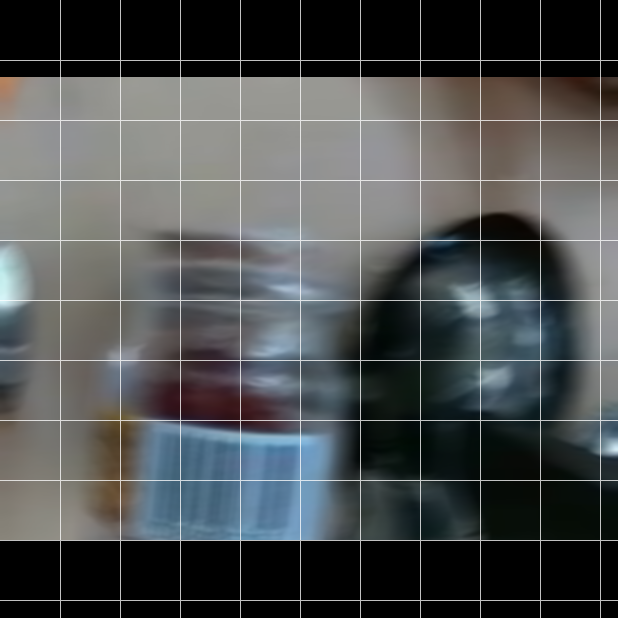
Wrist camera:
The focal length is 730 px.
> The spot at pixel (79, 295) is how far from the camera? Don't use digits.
Fourteen centimetres.
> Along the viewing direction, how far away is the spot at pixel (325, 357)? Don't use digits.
Eleven centimetres.
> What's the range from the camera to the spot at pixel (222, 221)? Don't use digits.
Fourteen centimetres.
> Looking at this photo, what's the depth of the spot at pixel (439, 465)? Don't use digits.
Thirteen centimetres.
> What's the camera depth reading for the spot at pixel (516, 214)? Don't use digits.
Sixteen centimetres.
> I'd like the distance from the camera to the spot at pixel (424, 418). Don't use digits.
Thirteen centimetres.
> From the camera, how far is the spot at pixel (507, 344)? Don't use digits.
Fourteen centimetres.
